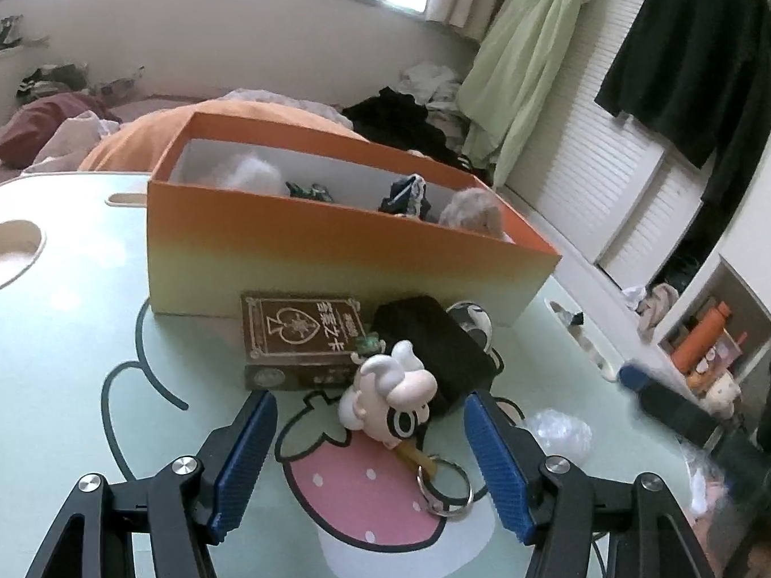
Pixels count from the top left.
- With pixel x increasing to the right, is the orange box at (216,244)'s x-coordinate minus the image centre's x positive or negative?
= negative
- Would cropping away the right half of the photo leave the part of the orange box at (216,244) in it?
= yes
